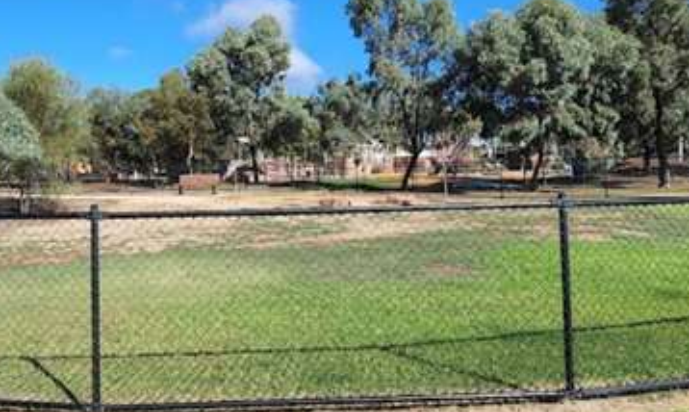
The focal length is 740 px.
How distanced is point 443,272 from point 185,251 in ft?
17.6

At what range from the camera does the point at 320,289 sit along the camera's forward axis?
10.4 meters

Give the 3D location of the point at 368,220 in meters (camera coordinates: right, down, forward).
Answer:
(0.58, 0.36, 21.61)

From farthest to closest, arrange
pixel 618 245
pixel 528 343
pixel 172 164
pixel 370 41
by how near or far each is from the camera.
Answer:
pixel 172 164, pixel 370 41, pixel 618 245, pixel 528 343

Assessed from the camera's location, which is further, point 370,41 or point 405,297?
point 370,41

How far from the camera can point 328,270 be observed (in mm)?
12267

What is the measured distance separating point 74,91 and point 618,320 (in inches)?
1006

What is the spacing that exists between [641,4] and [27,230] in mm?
34625

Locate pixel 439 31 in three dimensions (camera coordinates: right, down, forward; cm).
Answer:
(515, -977, 4196)

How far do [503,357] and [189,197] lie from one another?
99.0 feet

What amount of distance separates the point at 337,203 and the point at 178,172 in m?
25.9

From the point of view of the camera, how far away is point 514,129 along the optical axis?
38.5 metres

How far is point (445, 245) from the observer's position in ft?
51.5

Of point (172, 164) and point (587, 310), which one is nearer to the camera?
point (587, 310)

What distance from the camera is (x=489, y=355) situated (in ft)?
23.0

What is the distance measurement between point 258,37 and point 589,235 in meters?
35.4

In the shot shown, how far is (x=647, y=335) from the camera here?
25.6 feet

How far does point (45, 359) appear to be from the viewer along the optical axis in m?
6.73

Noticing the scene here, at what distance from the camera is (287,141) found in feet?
169

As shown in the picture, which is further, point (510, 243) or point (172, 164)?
point (172, 164)

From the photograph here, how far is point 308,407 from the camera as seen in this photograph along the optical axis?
530cm

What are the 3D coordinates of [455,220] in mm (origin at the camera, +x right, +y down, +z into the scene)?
(3149, 358, 23066)

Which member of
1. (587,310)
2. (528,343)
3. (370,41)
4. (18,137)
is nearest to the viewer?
(528,343)
